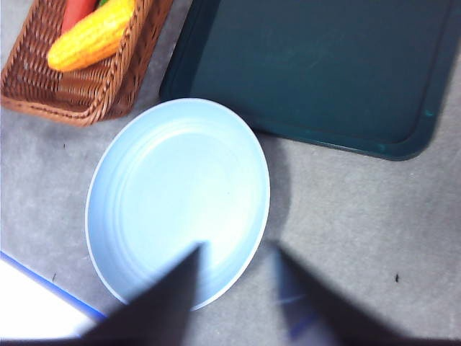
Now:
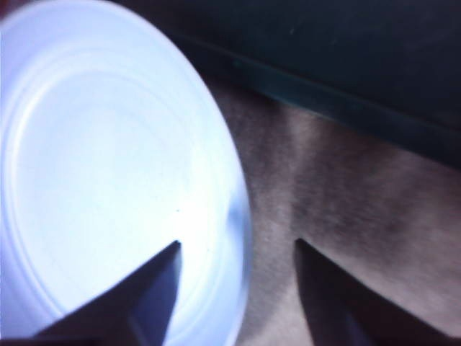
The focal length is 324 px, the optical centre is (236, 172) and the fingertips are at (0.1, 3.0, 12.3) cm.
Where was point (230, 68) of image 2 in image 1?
[256, 124]
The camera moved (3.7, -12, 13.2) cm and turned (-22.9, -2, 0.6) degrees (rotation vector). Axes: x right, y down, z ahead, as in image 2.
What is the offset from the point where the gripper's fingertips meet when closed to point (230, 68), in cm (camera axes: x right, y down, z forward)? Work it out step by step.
Match in image 1: (256, 124)
Lens distortion: small
With the camera's turn undone = (256, 124) rotated by (22.9, 2, -0.6) degrees = (270, -26)
Disparity in y = -26 - 68 = -94 px
Pixels from centre = -26 - 172 = -198 px
Depth = (focal length * move down - pixels from centre * move ahead) / disparity = (324 * (-12) - (-198) * 13.2) / (-94) = (-3888 - (-2613.6)) / (-94) = -1274.4 / (-94) = 13.6 cm
Right of the camera = (x - centre x) * depth / focal length = (230 - 236) * 13.6 / 324 = -0.3 cm
Down from the camera = (y - centre y) * depth / focal length = (68 - 172) * 13.6 / 324 = -4.4 cm
From the fingertips = (right, down, depth) - fingertips = (-0.3, -4.4, 13.6) - (0.1, 3.0, 12.3) = (-0.4, -7.4, 1.3) cm
Would the fingertips close on that exact spot? no
